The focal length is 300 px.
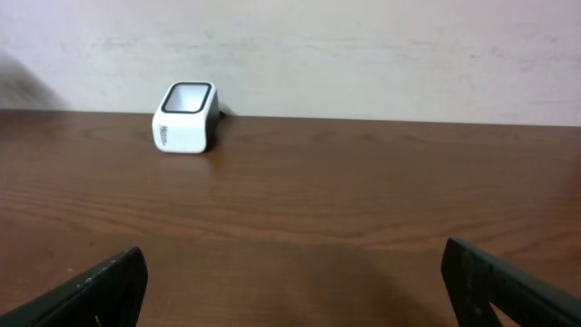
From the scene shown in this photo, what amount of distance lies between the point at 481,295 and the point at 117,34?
0.674 meters

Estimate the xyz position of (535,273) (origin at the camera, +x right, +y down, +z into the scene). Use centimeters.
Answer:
(24.0, 10.8, 28.3)

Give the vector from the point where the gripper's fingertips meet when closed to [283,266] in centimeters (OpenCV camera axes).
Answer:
(-0.4, 6.9, 19.7)

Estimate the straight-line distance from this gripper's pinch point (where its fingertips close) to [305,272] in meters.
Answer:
0.206

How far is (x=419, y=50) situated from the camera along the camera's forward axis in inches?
20.59

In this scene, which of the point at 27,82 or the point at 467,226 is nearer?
the point at 467,226

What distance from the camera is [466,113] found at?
0.574 meters

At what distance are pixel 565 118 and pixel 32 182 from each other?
0.919 meters

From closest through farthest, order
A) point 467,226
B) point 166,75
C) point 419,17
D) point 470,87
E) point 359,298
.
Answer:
1. point 359,298
2. point 467,226
3. point 419,17
4. point 470,87
5. point 166,75

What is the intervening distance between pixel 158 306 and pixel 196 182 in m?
0.190

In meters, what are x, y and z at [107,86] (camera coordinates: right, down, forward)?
(-0.380, -0.159, 0.616)

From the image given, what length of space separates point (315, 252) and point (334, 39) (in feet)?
1.276

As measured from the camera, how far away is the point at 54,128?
57.6cm

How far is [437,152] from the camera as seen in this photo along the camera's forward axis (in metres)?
0.485

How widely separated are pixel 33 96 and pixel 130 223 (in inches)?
20.83

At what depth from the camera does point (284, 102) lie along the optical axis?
59.9 cm

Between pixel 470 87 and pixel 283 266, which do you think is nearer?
pixel 283 266

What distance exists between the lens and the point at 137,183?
0.417 m

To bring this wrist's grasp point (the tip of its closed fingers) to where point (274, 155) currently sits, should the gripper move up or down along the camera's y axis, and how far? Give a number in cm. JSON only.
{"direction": "up", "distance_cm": 4.5}

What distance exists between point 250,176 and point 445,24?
0.417 metres

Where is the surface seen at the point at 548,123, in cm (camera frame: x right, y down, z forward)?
(50.9, -7.6, 56.9)

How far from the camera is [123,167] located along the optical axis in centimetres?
45.1

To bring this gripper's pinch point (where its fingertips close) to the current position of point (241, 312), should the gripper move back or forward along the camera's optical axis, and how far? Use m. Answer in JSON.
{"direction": "forward", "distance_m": 0.157}

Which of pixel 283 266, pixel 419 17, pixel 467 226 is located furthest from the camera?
pixel 419 17

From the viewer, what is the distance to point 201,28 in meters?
0.540

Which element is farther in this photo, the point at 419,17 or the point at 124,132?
the point at 124,132

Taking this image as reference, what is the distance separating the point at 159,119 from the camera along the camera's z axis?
1.520 feet
